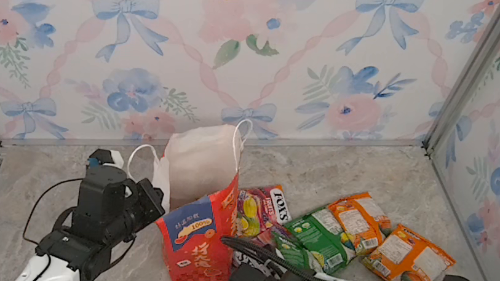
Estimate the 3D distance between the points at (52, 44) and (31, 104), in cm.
19.8
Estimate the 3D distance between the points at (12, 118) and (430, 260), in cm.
105.9
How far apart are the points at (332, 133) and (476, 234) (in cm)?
42.4
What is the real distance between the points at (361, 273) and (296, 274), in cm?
42.8
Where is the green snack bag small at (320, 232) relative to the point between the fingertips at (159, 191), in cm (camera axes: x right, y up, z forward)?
34.7, -9.1, 19.2
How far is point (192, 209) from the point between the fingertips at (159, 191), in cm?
8.0
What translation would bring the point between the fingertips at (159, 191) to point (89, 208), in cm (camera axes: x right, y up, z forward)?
-8.2, -2.2, -21.3
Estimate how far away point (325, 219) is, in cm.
104.4
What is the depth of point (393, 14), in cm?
99.0
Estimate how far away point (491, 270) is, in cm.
104.7
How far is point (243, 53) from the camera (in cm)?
106.4
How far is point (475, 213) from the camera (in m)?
1.094
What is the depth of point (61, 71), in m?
1.099
